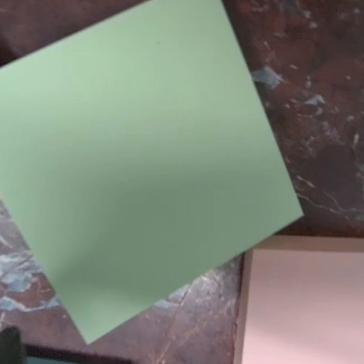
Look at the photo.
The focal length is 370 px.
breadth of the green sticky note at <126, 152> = 7.8 centimeters
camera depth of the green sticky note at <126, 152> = 10.8 centimeters
